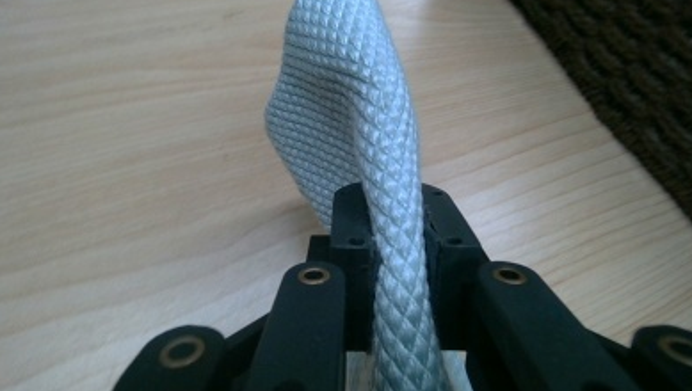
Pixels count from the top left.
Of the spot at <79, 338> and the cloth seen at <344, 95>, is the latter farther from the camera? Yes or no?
no
